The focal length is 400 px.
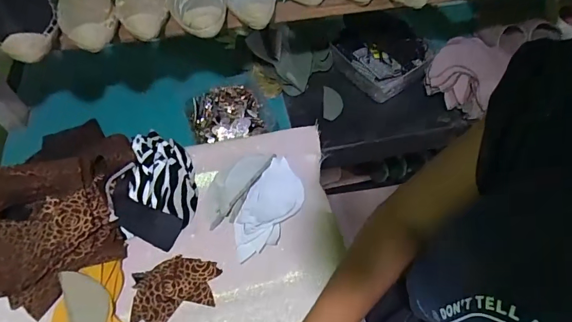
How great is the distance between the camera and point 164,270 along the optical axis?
21.14 inches

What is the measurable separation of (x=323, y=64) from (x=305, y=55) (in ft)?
0.14

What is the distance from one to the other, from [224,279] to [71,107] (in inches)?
20.33

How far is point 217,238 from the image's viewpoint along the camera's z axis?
56.1 centimetres

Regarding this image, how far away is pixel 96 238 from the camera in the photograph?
0.54 meters

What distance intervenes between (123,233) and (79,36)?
0.27 meters

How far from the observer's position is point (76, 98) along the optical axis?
0.82 metres

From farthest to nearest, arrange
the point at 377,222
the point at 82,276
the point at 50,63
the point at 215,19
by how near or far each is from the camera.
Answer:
1. the point at 50,63
2. the point at 215,19
3. the point at 82,276
4. the point at 377,222

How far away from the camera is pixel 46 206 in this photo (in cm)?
55.5

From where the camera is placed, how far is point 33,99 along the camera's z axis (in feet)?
2.67

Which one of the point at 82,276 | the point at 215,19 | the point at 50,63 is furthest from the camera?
the point at 50,63

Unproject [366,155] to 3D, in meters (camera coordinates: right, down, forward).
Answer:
(0.172, -0.013, 0.832)

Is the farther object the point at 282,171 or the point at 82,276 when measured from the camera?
the point at 282,171

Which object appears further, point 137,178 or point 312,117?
point 312,117

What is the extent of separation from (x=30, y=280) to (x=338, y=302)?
380mm

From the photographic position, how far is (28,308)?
520mm

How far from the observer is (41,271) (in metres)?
0.52

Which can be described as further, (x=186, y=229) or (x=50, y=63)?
(x=50, y=63)

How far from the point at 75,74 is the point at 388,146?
65.0 cm

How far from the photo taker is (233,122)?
76.6 centimetres

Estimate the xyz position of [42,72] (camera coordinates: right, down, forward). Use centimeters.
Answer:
(-46.6, -17.2, 80.3)

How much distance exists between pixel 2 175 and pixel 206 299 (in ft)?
1.05

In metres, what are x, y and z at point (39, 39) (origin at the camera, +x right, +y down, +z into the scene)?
(-0.328, -0.163, 0.556)
